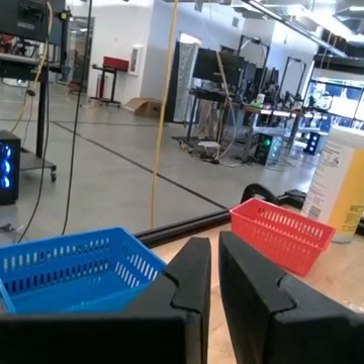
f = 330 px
how much further forward from fingertips to the blue bin at 73,264 About 8.6 in.
Lining up with the blue bin at 73,264 — what's the left/right and up/down move for the gripper? Left: 5.2 in and down: 6.0 in.
